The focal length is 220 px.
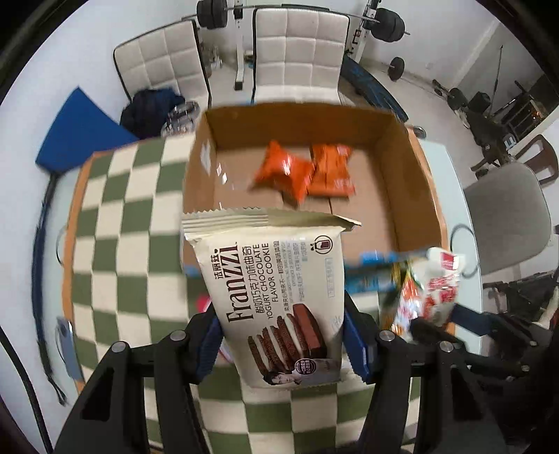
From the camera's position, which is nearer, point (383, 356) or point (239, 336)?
point (383, 356)

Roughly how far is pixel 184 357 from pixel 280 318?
0.145 feet

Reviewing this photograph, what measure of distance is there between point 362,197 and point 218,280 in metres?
0.332

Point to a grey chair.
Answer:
(510, 217)

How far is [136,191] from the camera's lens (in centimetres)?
35.3

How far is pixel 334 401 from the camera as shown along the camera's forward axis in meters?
0.276

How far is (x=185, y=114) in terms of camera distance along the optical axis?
75.9 cm

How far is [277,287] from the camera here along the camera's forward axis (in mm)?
86

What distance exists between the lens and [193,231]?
0.085 m

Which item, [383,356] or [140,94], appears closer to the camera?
[383,356]

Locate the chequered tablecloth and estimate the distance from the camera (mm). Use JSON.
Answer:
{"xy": [115, 217], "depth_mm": 339}

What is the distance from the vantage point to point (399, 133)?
299mm

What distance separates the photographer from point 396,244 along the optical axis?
0.338 metres

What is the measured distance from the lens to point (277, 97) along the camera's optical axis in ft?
2.644

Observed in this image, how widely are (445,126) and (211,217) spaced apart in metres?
2.434

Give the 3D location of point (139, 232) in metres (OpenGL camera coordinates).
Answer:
(-0.261, 0.010, -0.334)

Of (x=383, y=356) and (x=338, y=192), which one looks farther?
(x=338, y=192)

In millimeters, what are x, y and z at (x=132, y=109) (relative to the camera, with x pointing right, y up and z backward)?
(-649, 559, -643)

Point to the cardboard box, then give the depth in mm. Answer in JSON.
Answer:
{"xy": [419, 174], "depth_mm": 272}

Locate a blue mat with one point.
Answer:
[80, 129]

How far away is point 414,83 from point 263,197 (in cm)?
262.4

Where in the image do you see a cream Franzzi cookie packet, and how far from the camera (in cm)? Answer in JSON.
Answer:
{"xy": [275, 297], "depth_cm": 8.7}

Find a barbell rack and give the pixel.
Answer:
(241, 21)
